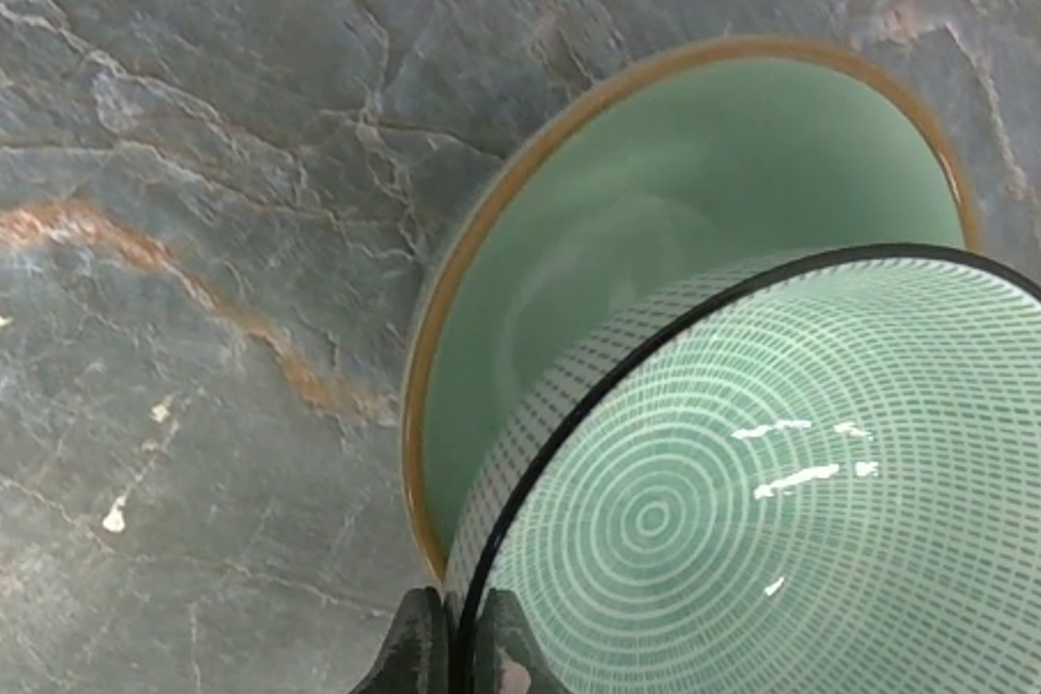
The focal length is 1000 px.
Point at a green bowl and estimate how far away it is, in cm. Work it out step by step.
Location: (750, 148)
Opposite edges: (405, 399), (907, 92)
Size in pixels = sqrt((907 - 405)^2 + (399 - 92)^2) = 588 px
Physical size ≈ 9.9 cm
Depth = focal length * physical size / size in pixels = 1000 * 9.9 / 588 = 16.8 cm
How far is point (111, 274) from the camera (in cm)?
18.8
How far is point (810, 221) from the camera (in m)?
0.17
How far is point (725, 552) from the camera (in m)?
0.18
